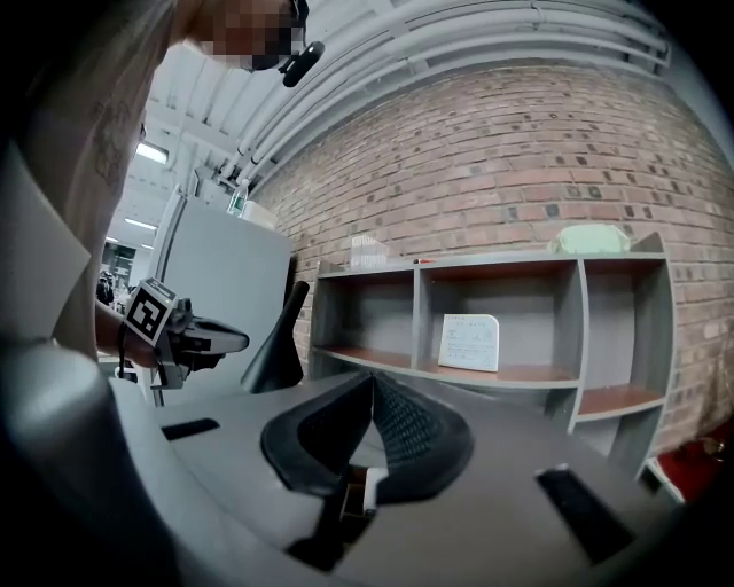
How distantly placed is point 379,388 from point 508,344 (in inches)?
15.64

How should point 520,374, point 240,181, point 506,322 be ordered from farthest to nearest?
point 240,181 → point 506,322 → point 520,374

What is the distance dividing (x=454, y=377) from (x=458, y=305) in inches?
7.67

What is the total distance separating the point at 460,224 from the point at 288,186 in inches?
52.58

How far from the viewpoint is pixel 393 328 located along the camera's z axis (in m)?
0.500

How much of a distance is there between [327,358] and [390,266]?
36.2cm

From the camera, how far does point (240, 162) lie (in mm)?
1314

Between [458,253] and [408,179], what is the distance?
348 mm

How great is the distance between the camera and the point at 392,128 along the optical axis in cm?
66.5

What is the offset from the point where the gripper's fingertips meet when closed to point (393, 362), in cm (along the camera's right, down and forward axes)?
(5.9, 11.4, 26.7)

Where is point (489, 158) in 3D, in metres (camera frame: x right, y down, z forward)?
(0.381, -0.422, 0.411)

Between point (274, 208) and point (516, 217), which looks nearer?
point (516, 217)

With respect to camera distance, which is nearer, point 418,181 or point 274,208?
point 418,181

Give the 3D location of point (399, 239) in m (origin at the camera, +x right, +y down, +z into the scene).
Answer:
(0.095, -0.167, 0.553)

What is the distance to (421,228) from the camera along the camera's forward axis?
1.690 feet

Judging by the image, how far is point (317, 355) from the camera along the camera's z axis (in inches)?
19.47

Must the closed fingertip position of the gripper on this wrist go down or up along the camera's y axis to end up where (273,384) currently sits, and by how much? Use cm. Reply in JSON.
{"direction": "down", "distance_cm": 14.2}

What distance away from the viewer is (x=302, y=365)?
735 millimetres

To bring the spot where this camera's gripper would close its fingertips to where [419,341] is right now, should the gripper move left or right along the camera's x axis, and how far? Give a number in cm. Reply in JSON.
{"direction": "right", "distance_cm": 10.3}

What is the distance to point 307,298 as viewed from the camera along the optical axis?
775 millimetres

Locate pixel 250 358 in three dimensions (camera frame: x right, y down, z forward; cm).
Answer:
(-50.3, 28.7, 61.0)

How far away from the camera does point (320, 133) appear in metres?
1.121

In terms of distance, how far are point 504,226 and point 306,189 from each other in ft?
3.563

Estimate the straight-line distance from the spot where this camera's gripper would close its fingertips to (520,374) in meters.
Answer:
0.343

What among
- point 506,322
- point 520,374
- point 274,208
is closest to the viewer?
point 520,374

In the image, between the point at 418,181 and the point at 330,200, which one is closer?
the point at 418,181

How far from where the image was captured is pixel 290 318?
42.3 cm
